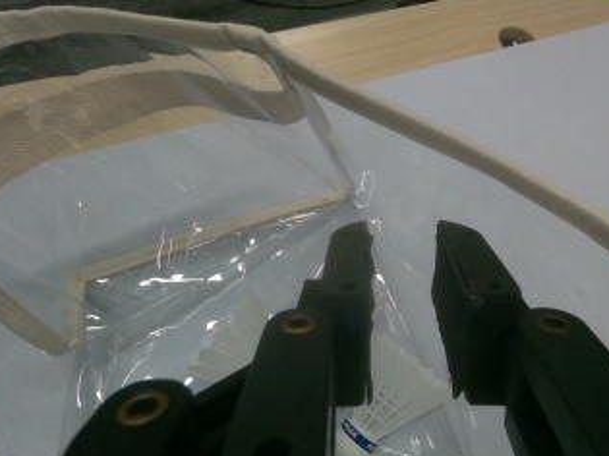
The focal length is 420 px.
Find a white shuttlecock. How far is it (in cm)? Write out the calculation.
Pixel: (227, 354)
Endpoints: (211, 379), (258, 299)
Span in the image = √((258 − 211)² + (379 − 299)²) = 93 px
Physical span ≈ 6.0 cm
Depth = focal length × physical span / span in the image = 420 × 6.0 / 93 = 27.1 cm
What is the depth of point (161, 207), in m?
0.32
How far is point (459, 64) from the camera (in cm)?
42.8
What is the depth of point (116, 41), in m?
0.17
